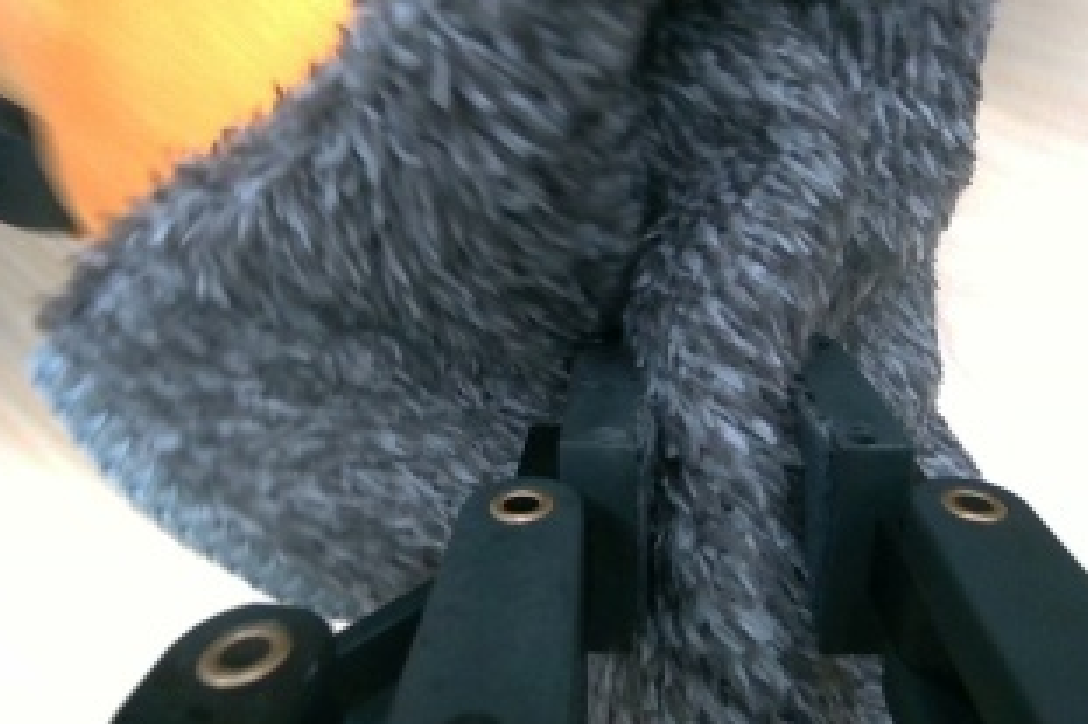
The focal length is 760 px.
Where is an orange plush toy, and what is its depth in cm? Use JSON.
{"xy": [145, 19], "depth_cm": 10.2}
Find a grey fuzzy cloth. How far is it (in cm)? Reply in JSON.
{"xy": [624, 134], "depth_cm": 8.8}
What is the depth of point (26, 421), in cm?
18.1
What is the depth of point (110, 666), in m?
0.153
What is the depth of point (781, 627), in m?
0.080
